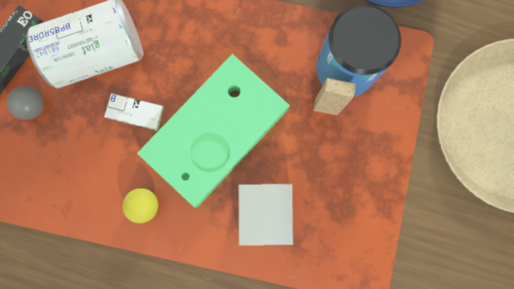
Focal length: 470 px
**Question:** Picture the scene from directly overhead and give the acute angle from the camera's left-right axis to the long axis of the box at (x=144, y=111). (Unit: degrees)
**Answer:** 14°.

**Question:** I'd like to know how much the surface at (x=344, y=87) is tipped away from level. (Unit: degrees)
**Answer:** 0°.

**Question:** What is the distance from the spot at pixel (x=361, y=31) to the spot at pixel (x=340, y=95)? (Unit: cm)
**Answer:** 7 cm.

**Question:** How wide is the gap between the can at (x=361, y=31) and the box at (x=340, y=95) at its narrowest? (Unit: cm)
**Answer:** 1 cm.

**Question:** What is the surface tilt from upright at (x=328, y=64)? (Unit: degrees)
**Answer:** 0°.

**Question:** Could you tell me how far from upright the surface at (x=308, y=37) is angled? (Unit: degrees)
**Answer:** 90°.

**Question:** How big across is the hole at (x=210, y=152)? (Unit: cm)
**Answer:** 5 cm.

